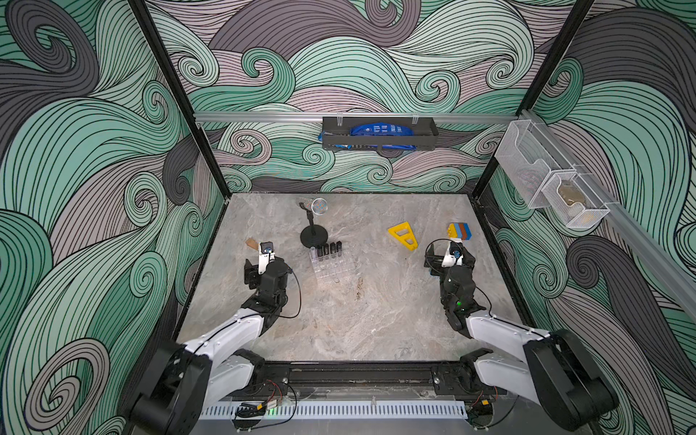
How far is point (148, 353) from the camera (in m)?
0.77
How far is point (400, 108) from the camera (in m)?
0.97
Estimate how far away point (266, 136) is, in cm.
105.7
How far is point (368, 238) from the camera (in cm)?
107.4
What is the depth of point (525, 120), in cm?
90.8
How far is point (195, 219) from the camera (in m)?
1.02
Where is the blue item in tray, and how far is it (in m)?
(375, 129), 0.945 m
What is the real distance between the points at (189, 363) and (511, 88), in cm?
118.5
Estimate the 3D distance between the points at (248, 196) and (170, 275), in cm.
47.1
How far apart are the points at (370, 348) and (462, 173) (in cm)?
85.7
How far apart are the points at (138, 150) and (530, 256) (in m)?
1.30
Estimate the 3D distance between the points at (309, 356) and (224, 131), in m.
0.87
